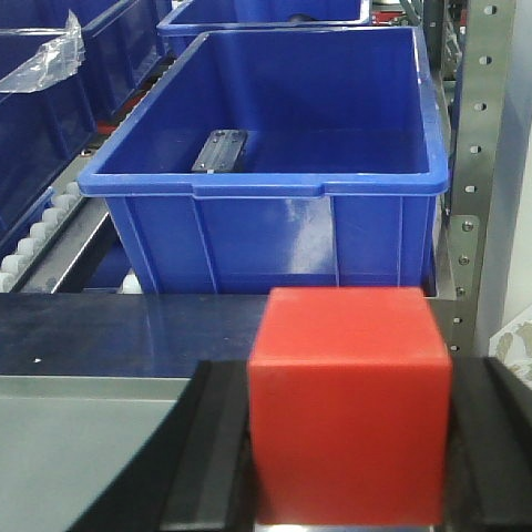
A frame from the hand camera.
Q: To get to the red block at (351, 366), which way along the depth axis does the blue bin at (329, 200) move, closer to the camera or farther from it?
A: closer
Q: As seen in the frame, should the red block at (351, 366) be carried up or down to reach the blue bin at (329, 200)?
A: up
